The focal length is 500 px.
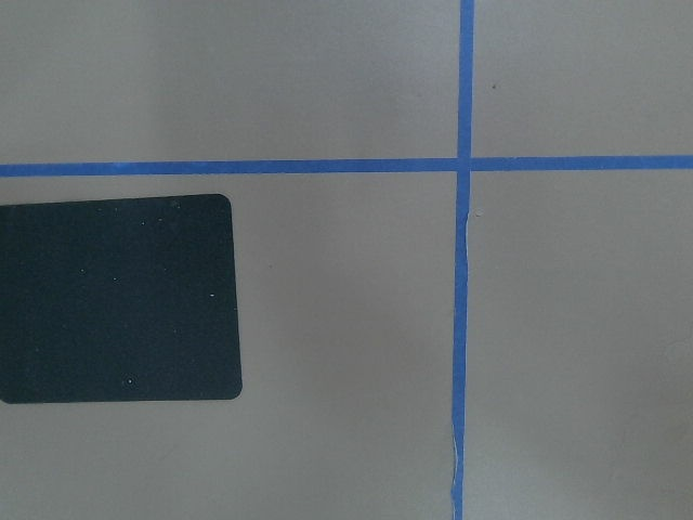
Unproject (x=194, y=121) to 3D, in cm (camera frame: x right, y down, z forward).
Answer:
(-11.8, -10.6, 38.7)

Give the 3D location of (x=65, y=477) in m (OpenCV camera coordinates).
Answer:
(-0.239, 0.186, 0.422)

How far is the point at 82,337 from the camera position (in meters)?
0.408

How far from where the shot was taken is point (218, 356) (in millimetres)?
403

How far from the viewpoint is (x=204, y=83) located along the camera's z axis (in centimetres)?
38.4

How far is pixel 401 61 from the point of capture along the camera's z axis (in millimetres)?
374

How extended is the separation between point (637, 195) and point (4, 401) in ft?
1.751

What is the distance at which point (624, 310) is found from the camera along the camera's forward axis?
0.381 m

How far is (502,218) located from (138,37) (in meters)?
0.313

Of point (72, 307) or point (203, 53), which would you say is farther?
point (72, 307)

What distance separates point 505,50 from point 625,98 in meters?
0.095

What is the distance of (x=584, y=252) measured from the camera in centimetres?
37.9

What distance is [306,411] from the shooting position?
15.89 inches

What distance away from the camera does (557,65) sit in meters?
0.367

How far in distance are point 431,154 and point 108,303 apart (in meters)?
0.283

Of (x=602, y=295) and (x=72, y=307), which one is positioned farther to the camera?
(x=72, y=307)

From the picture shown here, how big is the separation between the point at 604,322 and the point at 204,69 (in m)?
0.363

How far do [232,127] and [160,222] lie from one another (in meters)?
0.094

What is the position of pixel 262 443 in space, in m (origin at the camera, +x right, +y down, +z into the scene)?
(-0.069, 0.151, 0.408)

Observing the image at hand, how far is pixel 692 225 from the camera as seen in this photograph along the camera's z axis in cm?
37.2
